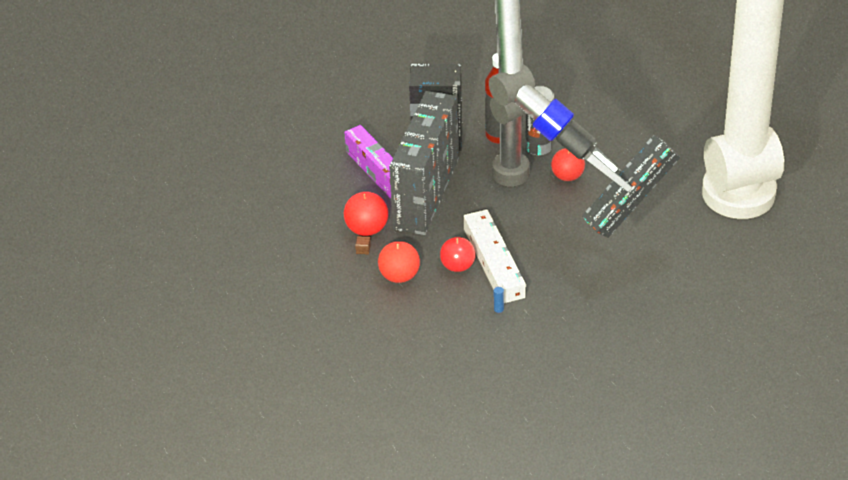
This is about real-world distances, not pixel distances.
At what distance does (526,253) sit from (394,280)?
25.1cm

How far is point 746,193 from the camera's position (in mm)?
2841

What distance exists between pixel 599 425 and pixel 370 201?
60.8cm

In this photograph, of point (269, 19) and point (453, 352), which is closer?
point (453, 352)

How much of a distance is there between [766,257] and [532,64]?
0.698 metres

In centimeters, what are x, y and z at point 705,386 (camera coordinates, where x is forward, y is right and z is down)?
(256.6, 46.5, 24.2)

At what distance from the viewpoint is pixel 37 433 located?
2541 mm

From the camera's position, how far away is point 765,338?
263.8 centimetres

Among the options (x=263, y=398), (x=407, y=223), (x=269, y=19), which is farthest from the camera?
(x=269, y=19)

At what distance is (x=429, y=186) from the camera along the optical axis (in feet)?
9.224

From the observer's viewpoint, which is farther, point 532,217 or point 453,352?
point 532,217

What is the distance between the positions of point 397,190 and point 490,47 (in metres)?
0.588

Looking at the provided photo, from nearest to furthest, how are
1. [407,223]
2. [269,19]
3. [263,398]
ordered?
[263,398]
[407,223]
[269,19]

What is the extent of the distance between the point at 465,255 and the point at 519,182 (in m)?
0.255

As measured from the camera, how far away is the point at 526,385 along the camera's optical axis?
101.57 inches

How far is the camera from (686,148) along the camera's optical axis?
2.998 m

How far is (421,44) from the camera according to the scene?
326.5 centimetres

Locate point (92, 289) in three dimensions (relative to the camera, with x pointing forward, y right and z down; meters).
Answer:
(2.775, -0.593, 0.088)

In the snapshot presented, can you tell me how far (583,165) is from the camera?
2.918 metres

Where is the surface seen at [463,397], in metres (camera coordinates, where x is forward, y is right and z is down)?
(2.566, 0.065, 0.260)

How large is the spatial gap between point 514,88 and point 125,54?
1041 millimetres

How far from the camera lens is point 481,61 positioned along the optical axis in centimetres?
321.6

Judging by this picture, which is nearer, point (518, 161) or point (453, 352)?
point (453, 352)
